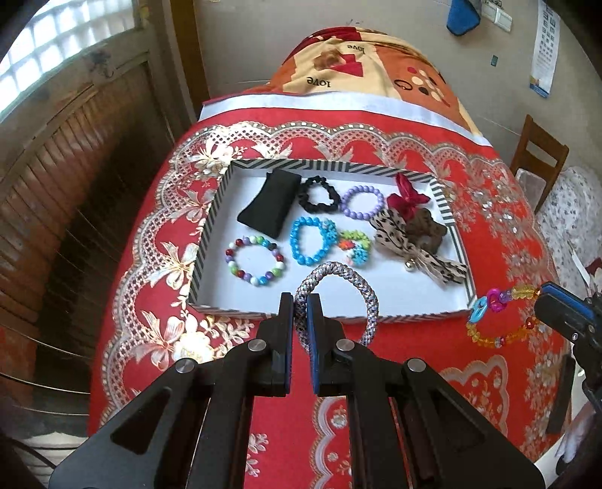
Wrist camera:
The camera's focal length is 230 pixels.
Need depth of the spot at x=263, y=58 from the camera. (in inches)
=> 21.7 in
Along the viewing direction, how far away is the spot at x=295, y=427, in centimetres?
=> 18.1 cm
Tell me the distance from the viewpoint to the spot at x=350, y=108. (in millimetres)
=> 390 mm
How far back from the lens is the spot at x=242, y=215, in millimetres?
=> 283 mm
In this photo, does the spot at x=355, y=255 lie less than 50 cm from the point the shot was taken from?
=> yep
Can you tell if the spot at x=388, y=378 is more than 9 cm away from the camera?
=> nope
